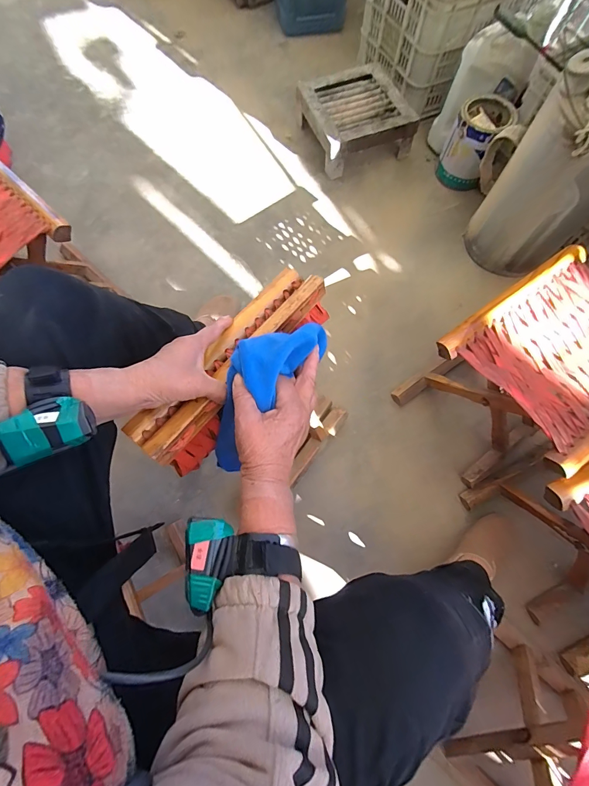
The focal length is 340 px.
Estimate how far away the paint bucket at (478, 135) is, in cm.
94.4
